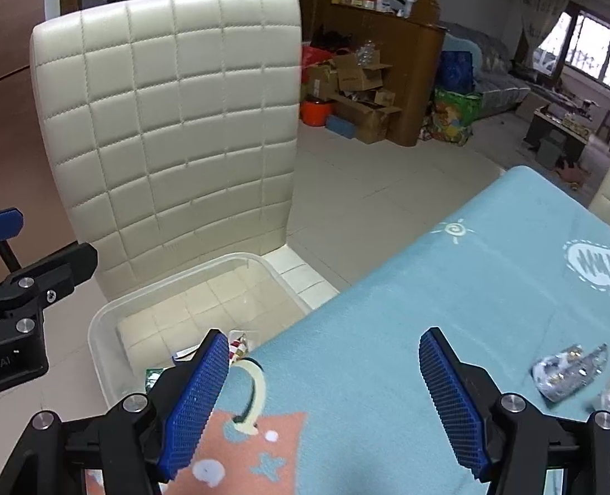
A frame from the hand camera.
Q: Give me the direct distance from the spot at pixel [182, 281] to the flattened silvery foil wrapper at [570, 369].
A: 45.5 centimetres.
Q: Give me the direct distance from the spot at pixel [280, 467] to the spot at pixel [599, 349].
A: 25.3 centimetres.
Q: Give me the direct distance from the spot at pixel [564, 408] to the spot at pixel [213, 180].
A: 53.2 centimetres.
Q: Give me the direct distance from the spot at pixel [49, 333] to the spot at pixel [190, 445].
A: 127.3 centimetres.
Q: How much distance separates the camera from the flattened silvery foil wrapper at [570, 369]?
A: 18.8 centimetres.
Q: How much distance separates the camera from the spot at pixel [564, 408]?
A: 18.5 centimetres.
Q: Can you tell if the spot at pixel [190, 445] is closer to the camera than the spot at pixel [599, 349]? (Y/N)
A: Y.
